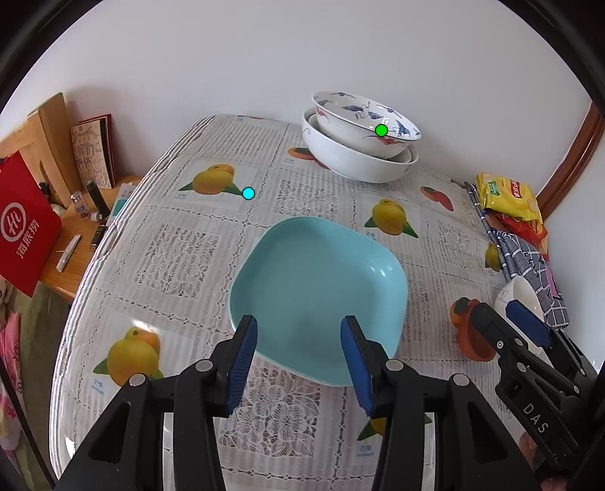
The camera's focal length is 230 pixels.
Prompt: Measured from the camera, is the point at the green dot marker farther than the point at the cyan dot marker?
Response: yes

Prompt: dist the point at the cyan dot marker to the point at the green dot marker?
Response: approximately 27.7 cm

